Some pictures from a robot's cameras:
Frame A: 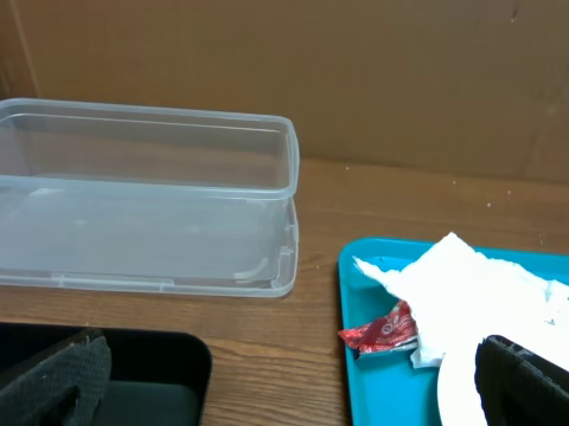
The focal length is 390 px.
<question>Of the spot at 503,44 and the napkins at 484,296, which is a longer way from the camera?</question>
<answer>the spot at 503,44</answer>
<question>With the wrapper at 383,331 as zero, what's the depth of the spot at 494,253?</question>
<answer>~11.0 cm</answer>
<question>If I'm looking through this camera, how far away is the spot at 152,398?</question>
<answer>~25.0 cm</answer>
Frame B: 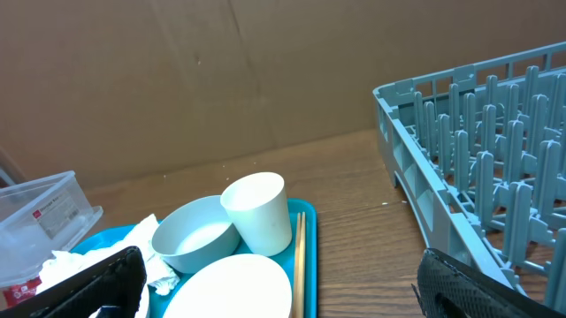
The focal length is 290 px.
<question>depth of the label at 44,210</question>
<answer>~48.9 cm</answer>
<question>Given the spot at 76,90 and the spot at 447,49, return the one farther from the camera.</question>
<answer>the spot at 76,90</answer>
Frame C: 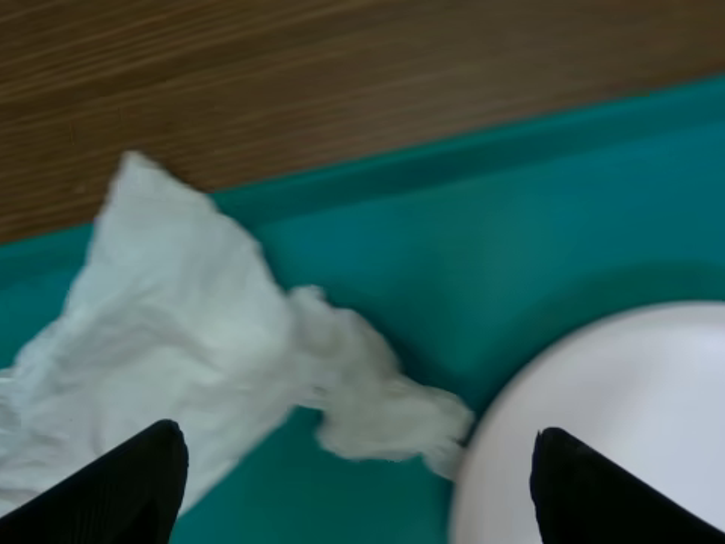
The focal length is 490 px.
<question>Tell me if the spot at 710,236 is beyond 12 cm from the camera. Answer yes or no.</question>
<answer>yes</answer>
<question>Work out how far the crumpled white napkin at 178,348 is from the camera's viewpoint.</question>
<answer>~20.9 cm</answer>
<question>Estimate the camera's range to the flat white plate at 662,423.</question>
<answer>~19.9 cm</answer>
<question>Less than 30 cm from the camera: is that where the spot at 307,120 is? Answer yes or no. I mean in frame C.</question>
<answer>yes</answer>
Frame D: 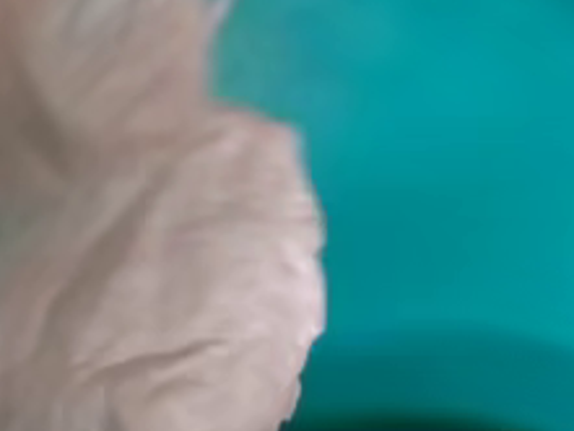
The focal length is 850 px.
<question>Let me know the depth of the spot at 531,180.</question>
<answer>~16.2 cm</answer>
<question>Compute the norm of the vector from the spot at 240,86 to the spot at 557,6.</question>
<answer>~5.8 cm</answer>
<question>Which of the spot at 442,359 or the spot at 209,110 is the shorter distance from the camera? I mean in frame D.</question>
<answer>the spot at 209,110</answer>
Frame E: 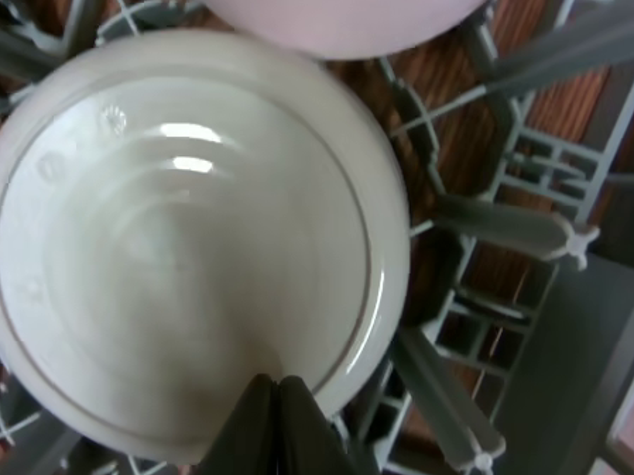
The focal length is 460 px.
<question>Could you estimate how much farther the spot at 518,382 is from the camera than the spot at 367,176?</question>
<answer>~8.2 cm</answer>
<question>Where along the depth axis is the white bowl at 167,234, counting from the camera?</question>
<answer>~10.2 cm</answer>
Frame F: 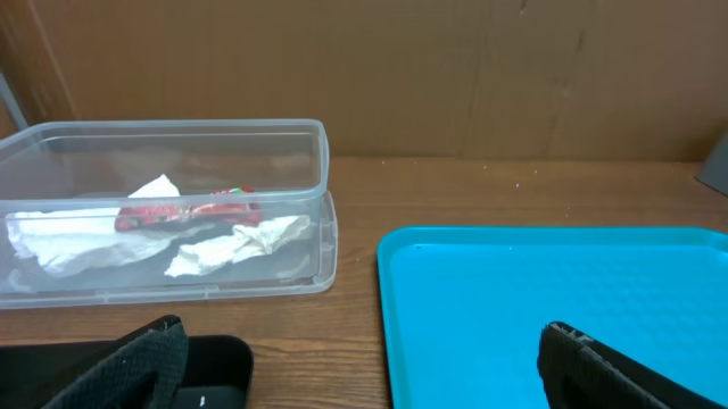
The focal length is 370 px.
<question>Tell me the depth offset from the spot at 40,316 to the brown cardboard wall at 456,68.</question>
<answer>~24.3 cm</answer>
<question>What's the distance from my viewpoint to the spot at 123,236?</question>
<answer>~31.2 cm</answer>
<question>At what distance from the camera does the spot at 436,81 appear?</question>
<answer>~55.6 cm</answer>
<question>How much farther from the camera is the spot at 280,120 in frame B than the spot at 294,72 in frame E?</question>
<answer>51.6 cm</answer>
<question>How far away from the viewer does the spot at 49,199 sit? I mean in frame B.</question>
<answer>~50.0 cm</answer>
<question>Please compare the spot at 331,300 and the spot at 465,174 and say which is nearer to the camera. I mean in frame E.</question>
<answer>the spot at 331,300</answer>
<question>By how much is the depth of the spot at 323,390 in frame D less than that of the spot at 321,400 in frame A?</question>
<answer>10.0 cm</answer>
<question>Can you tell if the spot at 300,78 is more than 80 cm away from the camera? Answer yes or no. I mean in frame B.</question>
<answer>no</answer>
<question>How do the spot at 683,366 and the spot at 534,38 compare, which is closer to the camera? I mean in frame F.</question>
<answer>the spot at 683,366</answer>
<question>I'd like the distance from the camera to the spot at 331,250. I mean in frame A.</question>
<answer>~40.8 cm</answer>
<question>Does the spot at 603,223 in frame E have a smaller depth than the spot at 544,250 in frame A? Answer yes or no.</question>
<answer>yes</answer>
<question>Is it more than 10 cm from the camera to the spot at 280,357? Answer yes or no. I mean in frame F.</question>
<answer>yes</answer>
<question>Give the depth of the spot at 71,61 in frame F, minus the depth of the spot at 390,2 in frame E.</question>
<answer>44.3 cm</answer>
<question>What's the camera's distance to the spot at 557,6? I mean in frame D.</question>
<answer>~15.6 cm</answer>
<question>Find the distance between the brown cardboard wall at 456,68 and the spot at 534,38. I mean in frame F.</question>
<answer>~11.5 cm</answer>
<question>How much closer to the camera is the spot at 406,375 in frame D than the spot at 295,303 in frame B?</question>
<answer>11.0 cm</answer>
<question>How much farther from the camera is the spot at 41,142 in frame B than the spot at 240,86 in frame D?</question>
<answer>60.8 cm</answer>
